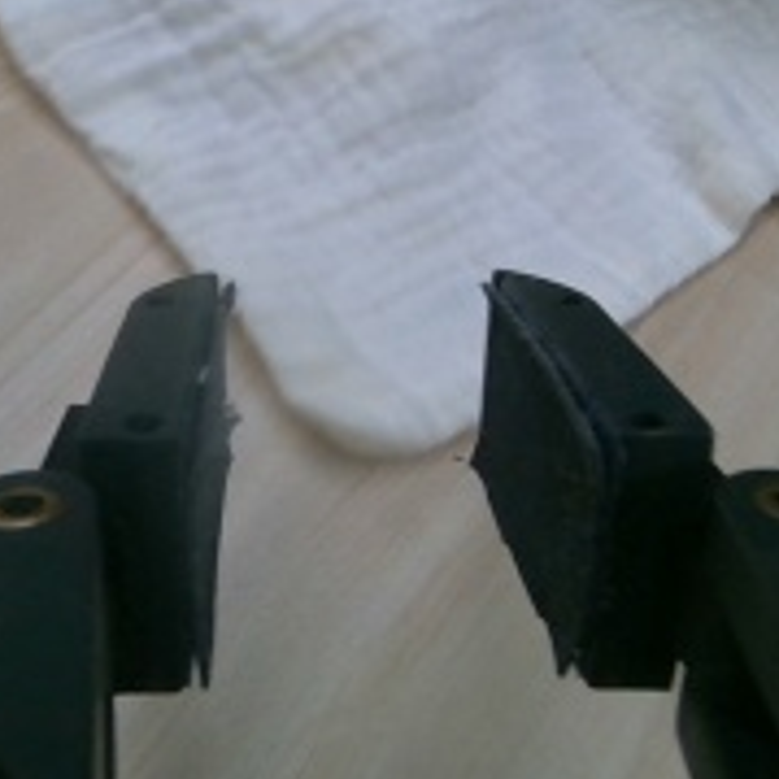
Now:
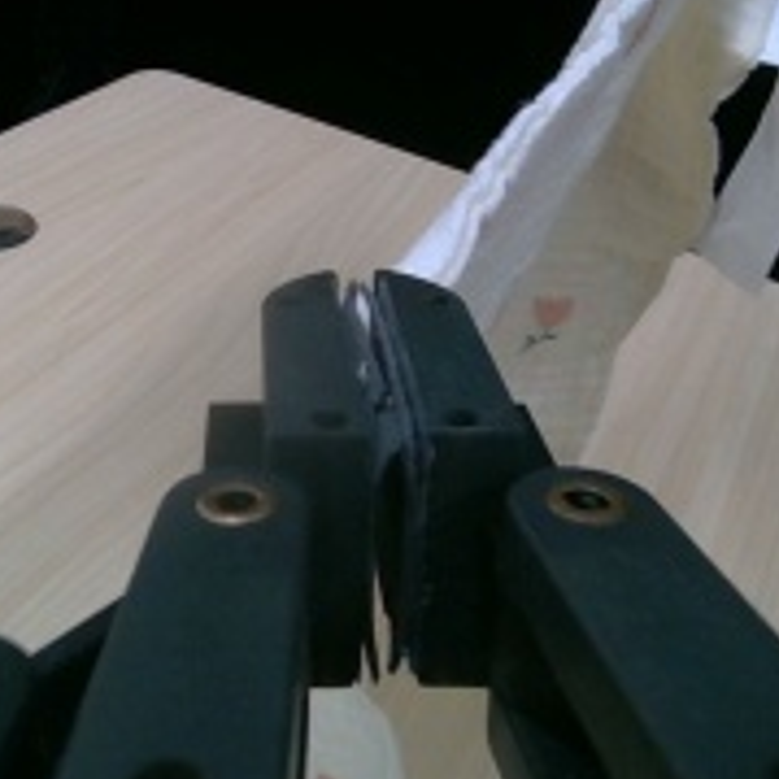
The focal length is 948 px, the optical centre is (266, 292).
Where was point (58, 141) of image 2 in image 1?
out of view
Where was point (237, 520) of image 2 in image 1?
on the gripper
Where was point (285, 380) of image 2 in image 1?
on the gripper
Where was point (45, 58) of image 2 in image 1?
out of view
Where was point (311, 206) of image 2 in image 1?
out of view
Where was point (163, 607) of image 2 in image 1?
on the gripper
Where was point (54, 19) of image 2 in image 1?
out of view
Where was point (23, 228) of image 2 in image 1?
out of view
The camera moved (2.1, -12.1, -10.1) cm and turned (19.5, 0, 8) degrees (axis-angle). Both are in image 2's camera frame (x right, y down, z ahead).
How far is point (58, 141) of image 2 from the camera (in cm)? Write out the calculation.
Same point in image 1: out of view, so can't triangulate
Estimated depth ≈ 63.7 cm
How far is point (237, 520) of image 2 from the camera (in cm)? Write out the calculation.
Same point in image 1: it moves with the camera, so can't triangulate
Estimated depth ≈ 7.1 cm
